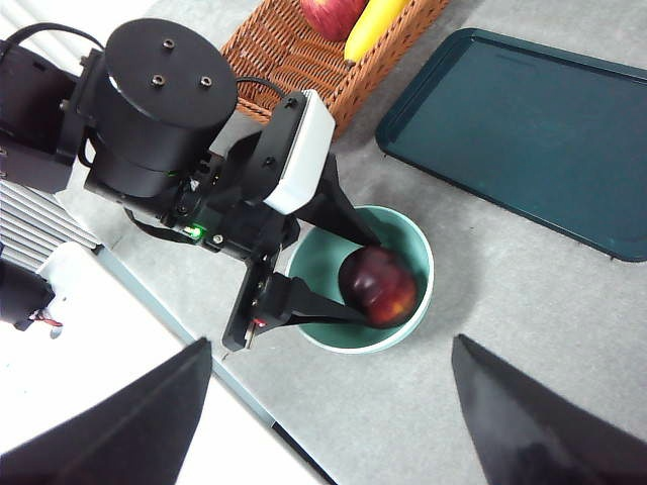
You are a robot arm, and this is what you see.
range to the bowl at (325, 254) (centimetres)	39.1
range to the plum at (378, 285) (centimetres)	32.6
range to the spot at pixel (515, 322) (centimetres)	34.2
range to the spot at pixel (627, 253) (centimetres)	33.0
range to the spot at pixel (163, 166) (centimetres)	23.6
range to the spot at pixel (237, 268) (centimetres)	45.8
